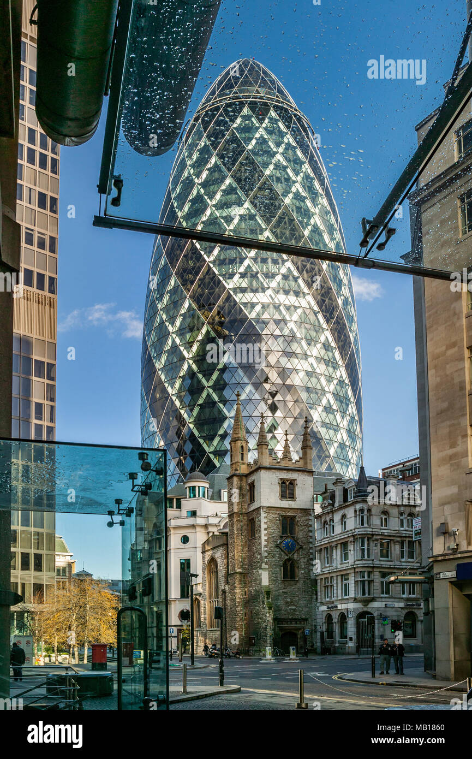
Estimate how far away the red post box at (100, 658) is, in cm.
932.8
